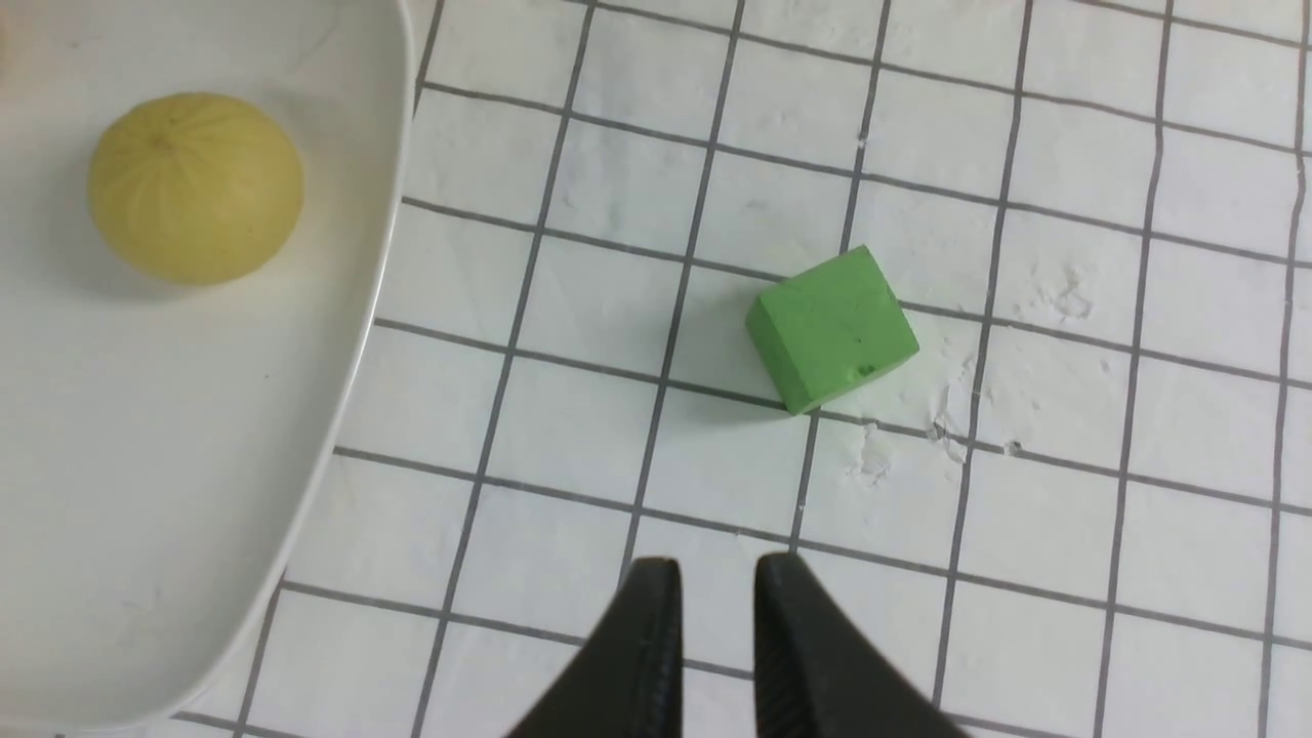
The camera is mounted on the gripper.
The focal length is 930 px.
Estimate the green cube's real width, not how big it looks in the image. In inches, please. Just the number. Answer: 1.7
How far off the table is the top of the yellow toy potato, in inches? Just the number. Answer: 1.7
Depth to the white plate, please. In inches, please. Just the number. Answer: 10.7
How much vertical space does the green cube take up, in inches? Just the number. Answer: 1.4
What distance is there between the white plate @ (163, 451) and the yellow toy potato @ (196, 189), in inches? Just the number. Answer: 3.1
